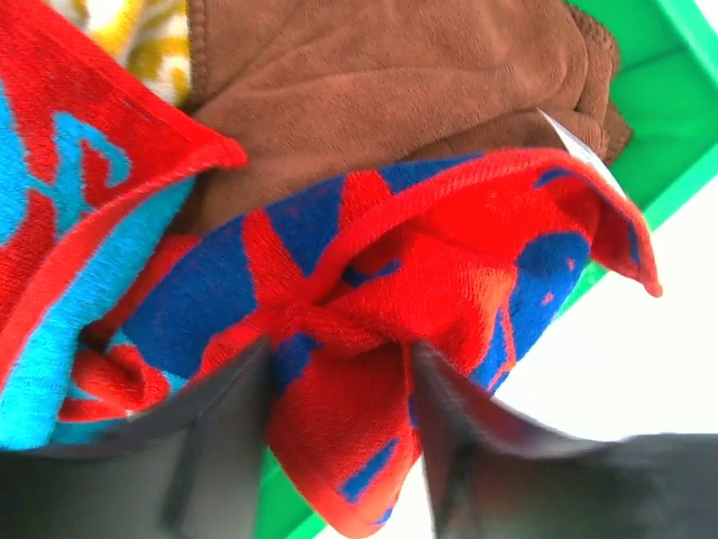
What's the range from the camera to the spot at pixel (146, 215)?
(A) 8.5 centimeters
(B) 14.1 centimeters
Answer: B
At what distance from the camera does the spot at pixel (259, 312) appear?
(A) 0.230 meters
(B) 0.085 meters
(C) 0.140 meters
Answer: C
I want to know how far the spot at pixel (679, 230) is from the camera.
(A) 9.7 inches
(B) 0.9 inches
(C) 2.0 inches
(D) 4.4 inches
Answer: A
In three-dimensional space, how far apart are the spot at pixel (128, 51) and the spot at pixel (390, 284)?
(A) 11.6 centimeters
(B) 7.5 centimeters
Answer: A
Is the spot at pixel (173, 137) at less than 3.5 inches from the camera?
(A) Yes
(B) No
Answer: B
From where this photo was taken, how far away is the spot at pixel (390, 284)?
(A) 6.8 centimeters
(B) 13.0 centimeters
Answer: B
